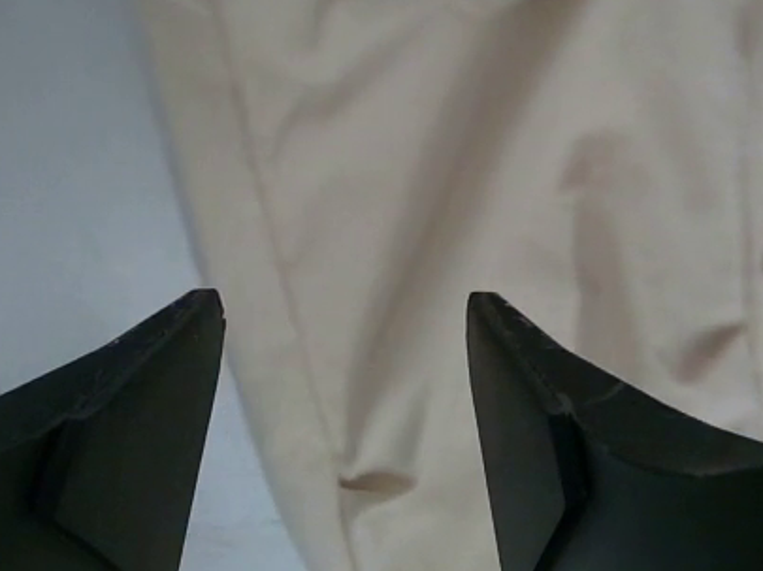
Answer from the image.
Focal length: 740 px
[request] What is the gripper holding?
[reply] The gripper doesn't appear to be holding anything; its jaws are open above the fabric.
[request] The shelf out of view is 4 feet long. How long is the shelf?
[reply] 4 feet
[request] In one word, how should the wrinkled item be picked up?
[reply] Pinch
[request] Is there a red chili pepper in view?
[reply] No, there isn't.
[request] if the hand moves 84 mm straight ahead, does it still fall short of the spot @ (532, 142)
[reply] Yes
[request] Which way is the spot @ (532, 142) from the fingertips, left or right, and how far?
[reply] 61 mm right
